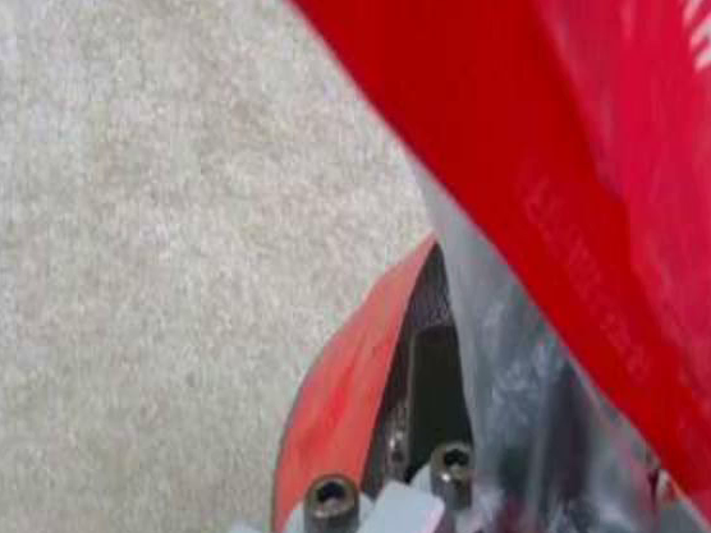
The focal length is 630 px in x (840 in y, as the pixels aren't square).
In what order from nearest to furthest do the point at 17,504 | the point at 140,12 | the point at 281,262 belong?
the point at 17,504, the point at 281,262, the point at 140,12

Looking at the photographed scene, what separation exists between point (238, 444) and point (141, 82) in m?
0.251

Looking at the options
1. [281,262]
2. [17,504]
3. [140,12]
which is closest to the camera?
[17,504]

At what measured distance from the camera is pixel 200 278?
19.57 inches

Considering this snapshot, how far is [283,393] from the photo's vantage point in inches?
19.03

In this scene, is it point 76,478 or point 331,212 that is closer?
point 76,478

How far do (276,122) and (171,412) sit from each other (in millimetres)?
234

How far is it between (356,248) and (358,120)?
0.388 ft

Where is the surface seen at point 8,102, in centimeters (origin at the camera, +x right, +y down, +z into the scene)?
(-25.3, -8.9, 50.6)

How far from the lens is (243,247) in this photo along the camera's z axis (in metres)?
0.522

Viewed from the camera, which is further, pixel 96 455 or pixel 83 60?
pixel 83 60

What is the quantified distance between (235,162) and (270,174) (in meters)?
0.029

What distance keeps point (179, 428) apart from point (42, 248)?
132 millimetres

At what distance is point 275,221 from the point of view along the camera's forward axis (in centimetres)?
54.4

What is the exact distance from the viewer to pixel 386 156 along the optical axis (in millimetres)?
626

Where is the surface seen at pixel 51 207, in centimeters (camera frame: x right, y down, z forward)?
(-21.2, -3.0, 47.8)

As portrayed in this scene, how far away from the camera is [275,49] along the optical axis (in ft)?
2.081

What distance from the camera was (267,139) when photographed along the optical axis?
0.580m

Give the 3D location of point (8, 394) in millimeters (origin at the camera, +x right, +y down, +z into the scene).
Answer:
(-210, 60, 412)

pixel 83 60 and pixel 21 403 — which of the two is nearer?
pixel 21 403

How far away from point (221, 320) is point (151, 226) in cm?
7.6

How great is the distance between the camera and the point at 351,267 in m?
0.551

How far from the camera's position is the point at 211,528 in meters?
0.423
